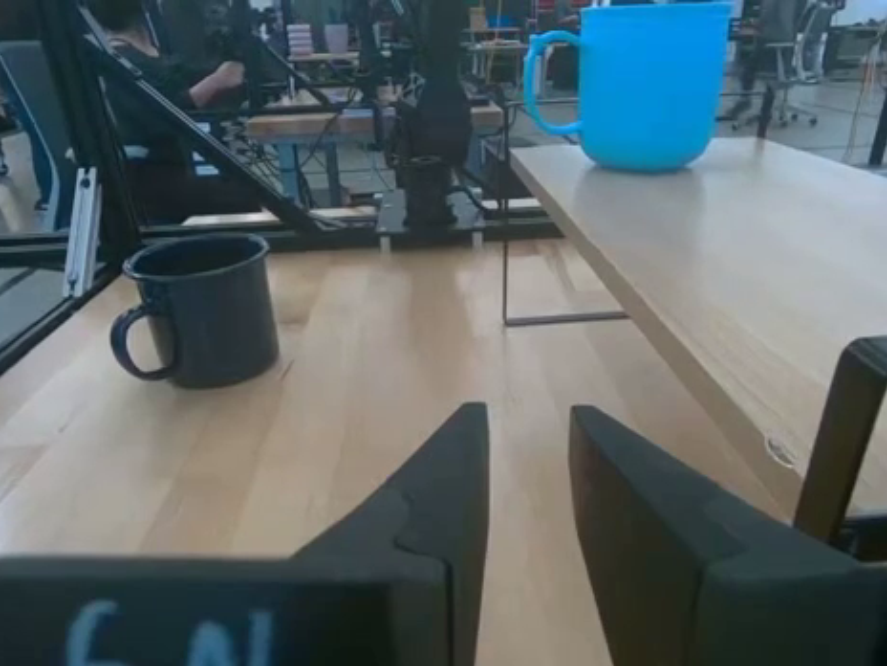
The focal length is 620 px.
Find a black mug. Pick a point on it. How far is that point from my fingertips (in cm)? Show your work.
Where the fingertips would meet: at (523, 451), depth: about 10.9 cm
Black mug: at (236, 341), depth: about 45.4 cm
Ahead = object depth - fingertip depth = 45.4 - 10.9 = 34.5 cm
Right of the fingertips: about -17.6 cm
Down from the fingertips: about -2.1 cm
Total distance = sqrt(ahead^2 + right^2 + down^2) = sqrt(34.5^2 + (-17.6)^2 + (-2.1)^2) = 38.8 cm
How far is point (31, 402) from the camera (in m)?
0.45
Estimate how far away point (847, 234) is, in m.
0.27
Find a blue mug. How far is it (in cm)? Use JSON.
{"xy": [650, 46], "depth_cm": 35.3}
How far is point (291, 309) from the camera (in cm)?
59.2
